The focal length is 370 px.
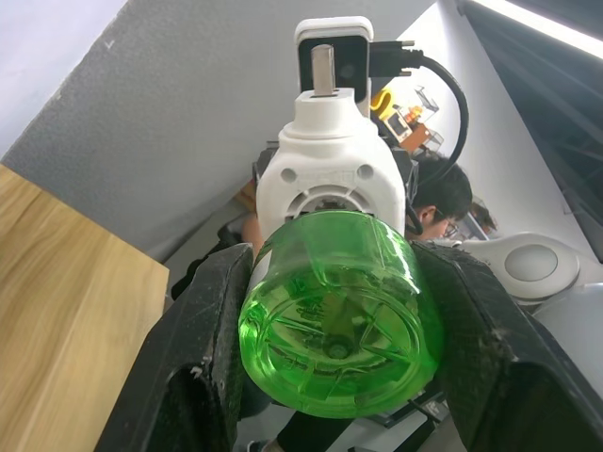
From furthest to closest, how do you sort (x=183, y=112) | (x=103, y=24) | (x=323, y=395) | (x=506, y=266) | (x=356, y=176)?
(x=183, y=112), (x=103, y=24), (x=506, y=266), (x=356, y=176), (x=323, y=395)

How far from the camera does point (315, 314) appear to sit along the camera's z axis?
7.9 centimetres

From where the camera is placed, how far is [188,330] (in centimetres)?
6.4

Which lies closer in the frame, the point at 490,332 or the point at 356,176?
the point at 490,332

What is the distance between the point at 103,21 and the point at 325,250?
590 millimetres

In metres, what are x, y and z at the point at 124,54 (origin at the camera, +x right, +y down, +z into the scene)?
(-0.271, -0.262, 0.573)

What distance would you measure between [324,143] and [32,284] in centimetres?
39.5

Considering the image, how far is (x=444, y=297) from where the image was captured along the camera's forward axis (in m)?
0.079

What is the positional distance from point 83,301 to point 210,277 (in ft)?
1.340

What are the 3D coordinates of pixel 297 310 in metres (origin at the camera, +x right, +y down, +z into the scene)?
(-0.001, 0.018, 0.078)

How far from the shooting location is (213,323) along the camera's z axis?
65 millimetres

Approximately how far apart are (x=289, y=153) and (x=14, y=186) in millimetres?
479

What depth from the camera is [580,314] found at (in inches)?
9.44

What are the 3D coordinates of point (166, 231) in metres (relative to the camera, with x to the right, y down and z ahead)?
(-0.360, 0.021, 0.999)

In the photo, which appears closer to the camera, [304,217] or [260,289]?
[260,289]

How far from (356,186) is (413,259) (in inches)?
1.41

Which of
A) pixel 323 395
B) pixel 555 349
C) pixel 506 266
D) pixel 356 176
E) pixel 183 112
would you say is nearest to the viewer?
pixel 555 349

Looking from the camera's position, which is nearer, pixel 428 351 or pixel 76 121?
pixel 428 351

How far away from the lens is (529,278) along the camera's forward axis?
0.276 metres

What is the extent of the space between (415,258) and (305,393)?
0.041 m

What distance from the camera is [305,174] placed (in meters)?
0.118

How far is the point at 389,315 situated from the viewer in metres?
0.076

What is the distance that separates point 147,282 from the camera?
52.0 cm
